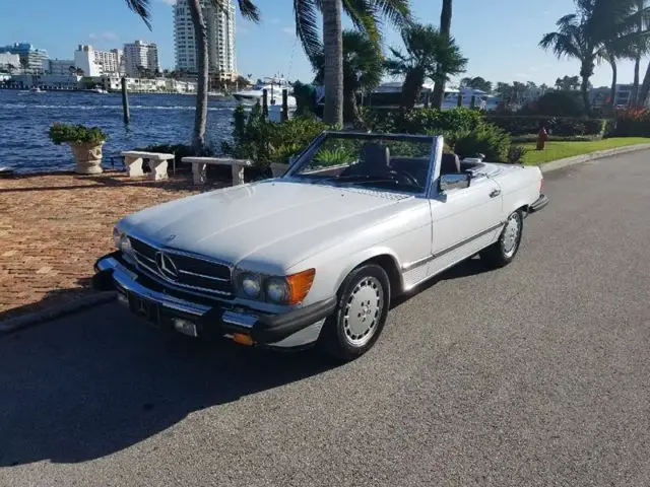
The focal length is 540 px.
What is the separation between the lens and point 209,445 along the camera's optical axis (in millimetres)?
2889

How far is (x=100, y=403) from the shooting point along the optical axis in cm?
329

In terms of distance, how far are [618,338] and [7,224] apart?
7.15 meters

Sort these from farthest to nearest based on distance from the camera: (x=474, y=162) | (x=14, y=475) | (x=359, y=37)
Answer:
(x=359, y=37)
(x=474, y=162)
(x=14, y=475)

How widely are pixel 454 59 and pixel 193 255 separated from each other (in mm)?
19001

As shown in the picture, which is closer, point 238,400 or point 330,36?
point 238,400

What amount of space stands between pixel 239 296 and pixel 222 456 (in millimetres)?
899

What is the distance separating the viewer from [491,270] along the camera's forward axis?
5.83 m

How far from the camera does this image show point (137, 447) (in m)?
2.88

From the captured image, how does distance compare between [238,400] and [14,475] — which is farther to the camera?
[238,400]

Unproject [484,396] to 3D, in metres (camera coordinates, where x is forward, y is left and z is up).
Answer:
(3.38, -1.00, -0.95)

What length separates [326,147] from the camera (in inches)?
209

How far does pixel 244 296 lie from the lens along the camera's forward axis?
3.24 metres

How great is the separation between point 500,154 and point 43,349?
37.8 ft

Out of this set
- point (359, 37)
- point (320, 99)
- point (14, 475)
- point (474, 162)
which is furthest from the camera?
point (359, 37)

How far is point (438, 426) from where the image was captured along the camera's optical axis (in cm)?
307

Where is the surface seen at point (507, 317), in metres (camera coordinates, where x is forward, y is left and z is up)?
(4.62, -1.55, -0.63)

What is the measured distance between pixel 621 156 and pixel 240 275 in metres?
19.5

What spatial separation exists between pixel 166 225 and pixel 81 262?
245 cm

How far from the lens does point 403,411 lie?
3.22 m

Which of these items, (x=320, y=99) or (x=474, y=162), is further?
(x=320, y=99)

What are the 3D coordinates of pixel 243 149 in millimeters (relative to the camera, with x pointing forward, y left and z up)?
(11008, 1656, 1903)

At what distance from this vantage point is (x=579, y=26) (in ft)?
112
